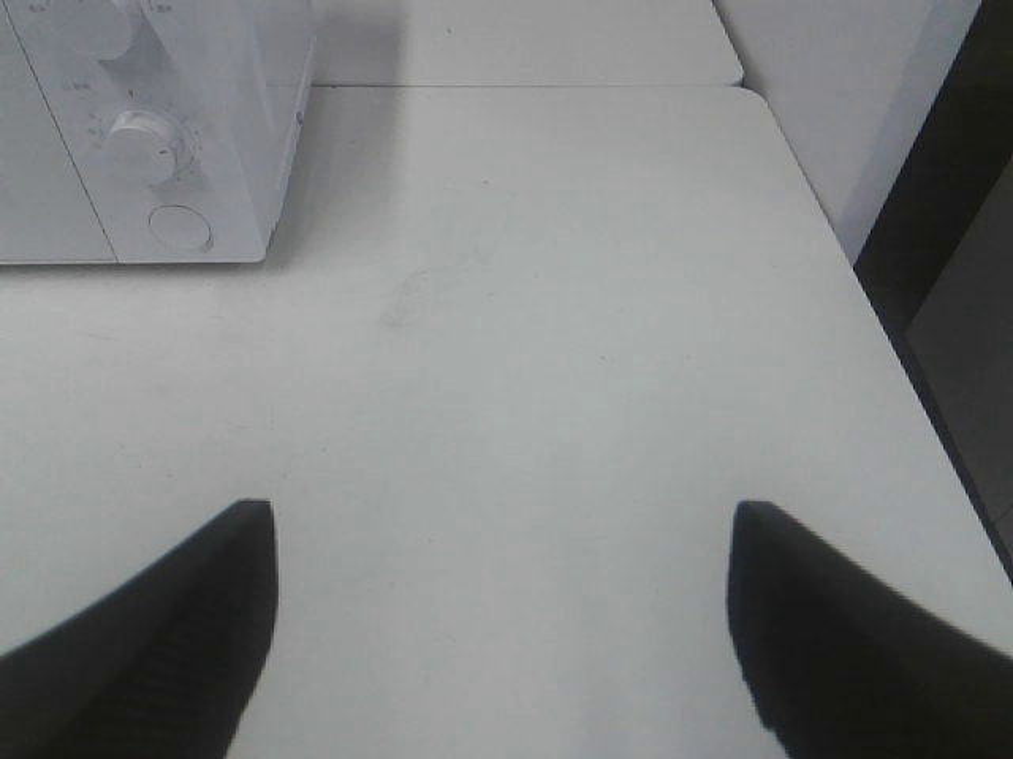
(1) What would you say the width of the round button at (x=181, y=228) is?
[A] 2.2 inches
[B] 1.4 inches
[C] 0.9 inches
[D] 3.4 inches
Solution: [B]
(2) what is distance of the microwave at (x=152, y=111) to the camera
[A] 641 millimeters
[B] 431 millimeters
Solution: [B]
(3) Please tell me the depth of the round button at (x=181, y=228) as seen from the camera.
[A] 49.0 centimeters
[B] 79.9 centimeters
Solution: [A]
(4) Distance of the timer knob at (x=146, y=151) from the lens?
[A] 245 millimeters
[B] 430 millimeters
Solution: [B]
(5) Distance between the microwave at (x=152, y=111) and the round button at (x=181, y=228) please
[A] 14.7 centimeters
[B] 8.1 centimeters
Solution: [B]
